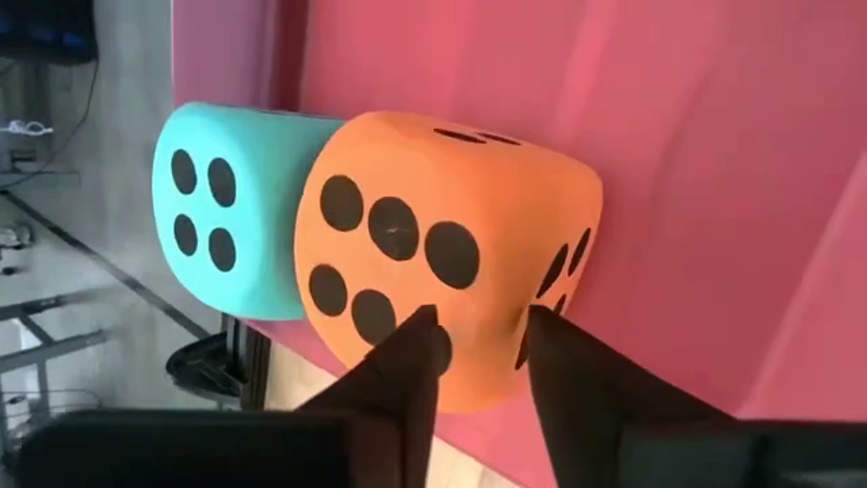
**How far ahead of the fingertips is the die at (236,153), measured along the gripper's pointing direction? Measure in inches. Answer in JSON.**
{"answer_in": 2.0}

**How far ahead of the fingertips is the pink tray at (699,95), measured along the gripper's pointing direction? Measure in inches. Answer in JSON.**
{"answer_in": 2.2}

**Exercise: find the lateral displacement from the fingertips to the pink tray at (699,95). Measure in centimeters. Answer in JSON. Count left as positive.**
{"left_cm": -7.6}

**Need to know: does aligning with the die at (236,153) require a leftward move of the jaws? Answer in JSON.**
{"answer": true}

